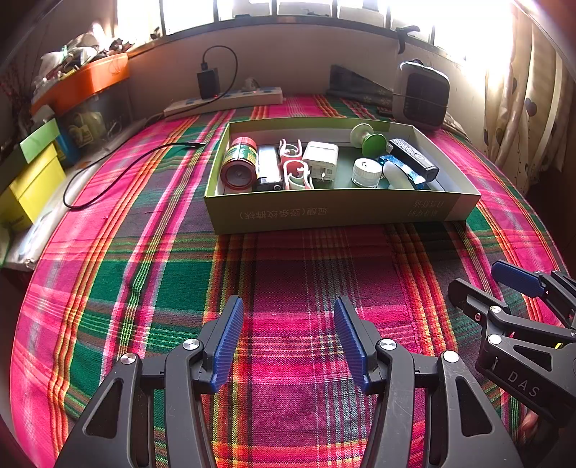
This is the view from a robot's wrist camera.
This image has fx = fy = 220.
For someone behind the camera facing the same way, is the plaid cloth seen at (133,272) on their left-hand side?
yes
Which half of the picture (left or right) would you mask so that the part of the plaid cloth seen at (133,272) disappears?
left
